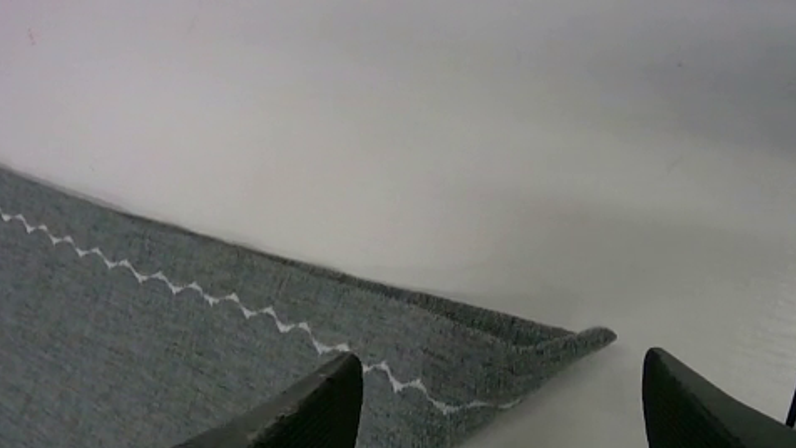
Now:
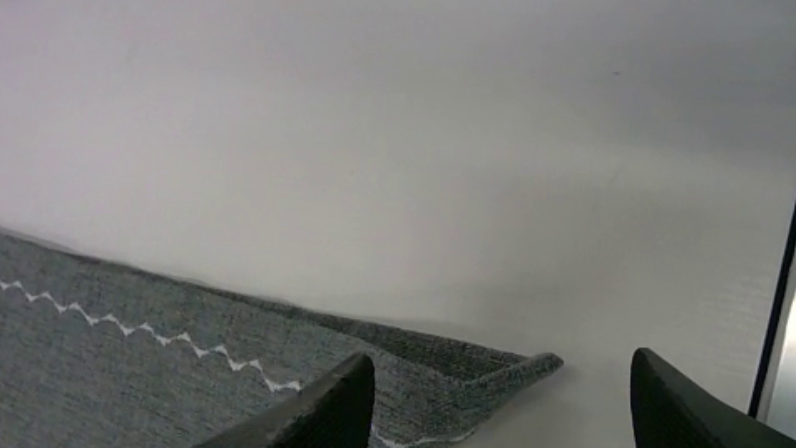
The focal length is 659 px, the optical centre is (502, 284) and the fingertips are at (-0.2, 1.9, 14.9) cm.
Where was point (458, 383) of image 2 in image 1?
[516, 348]
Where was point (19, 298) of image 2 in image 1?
[68, 252]
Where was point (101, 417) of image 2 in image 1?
[143, 371]
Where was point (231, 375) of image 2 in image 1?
[278, 336]
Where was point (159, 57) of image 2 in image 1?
[218, 28]
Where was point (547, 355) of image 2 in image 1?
[600, 328]
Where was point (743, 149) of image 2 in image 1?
out of view
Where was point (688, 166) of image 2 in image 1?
[744, 160]
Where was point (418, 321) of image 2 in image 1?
[467, 294]
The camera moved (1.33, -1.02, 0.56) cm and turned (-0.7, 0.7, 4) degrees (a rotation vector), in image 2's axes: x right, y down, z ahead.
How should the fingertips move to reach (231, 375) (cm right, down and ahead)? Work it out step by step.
In image 1: (278, 336)
Lens distortion: small
Corrected for the turn = (278, 336) rotated by (0.7, -0.7, -4) degrees = (273, 344)
Shift in x = 273 - 231 = 42 px
Pixels from centre = 273 - 502 = -229 px
Depth = (focal length · move right - pixels from centre · move ahead) / shift = (659 · 1.33 - (-229) · 0.56) / 42 = (876.47 - (-128.24)) / 42 = 1004.71 / 42 = 23.9 cm
Right of the camera = (x - centre x) · depth / focal length = (231 - 502) · 23.9 / 659 = -9.8 cm
Down from the camera = (y - centre y) · depth / focal length = (375 - 284) · 23.9 / 659 = 3.3 cm
Offset = (right, down, depth) - fingertips = (-9.8, 3.3, 23.9) - (-0.2, 1.9, 14.9) = (-9.6, 1.4, 9.0) cm
If I closed now, would that point be between the fingertips? no
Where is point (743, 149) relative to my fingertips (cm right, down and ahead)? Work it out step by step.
In image 1: out of view, so can't triangulate
Depth ≈ 17.6 cm
Right of the camera = (x - centre x) · depth / focal length = (743 - 502) · 17.6 / 659 = 6.4 cm
Down from the camera = (y - centre y) · depth / focal length = (149 - 284) · 17.6 / 659 = -3.6 cm
Offset = (right, down, depth) - fingertips = (6.4, -3.6, 17.6) - (-0.2, 1.9, 14.9) = (6.6, -5.5, 2.7) cm
If I closed now, would that point be between the fingertips? no
